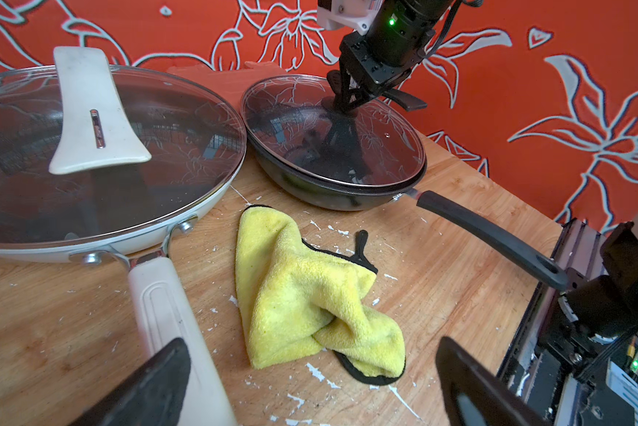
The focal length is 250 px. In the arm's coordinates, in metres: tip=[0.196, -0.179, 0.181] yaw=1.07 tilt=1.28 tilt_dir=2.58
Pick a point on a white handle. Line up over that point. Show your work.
White handle: pixel (166, 319)
Where the gripper would land: (270, 421)
Error right in the image ~ -0.076 m
Error up in the image ~ 0.031 m
Image right, in the arm's axes = (cos(yaw), sin(yaw)) = (cos(1.07), sin(1.07)) = (0.480, 0.877)
Image up, in the arm's axes = (-sin(yaw), cos(yaw)) = (-0.877, 0.480)
Move = error right * image right + error up * image up = -0.076 * (0.480, 0.877) + 0.031 * (-0.877, 0.480) = (-0.064, -0.052) m
New position = tip + move = (0.196, -0.179) + (-0.064, -0.052) = (0.132, -0.231) m
Distance to move = sqrt((-0.064)**2 + (-0.052)**2) = 0.082 m
Lined up before moving (within 0.02 m)? 0.082 >= 0.02, so no
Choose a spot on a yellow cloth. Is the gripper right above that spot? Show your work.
Yellow cloth: pixel (300, 288)
Where the gripper would land: (270, 421)
Error right in the image ~ 0.011 m
Error up in the image ~ 0.076 m
Image right, in the arm's axes = (cos(yaw), sin(yaw)) = (cos(1.07), sin(1.07)) = (0.480, 0.877)
Image up, in the arm's axes = (-sin(yaw), cos(yaw)) = (-0.877, 0.480)
Move = error right * image right + error up * image up = 0.011 * (0.480, 0.877) + 0.076 * (-0.877, 0.480) = (-0.061, 0.046) m
New position = tip + move = (0.196, -0.179) + (-0.061, 0.046) = (0.135, -0.133) m
Distance to move = sqrt((-0.061)**2 + 0.046**2) = 0.076 m
Lined up (within 0.02 m)? 0.076 >= 0.02, so no
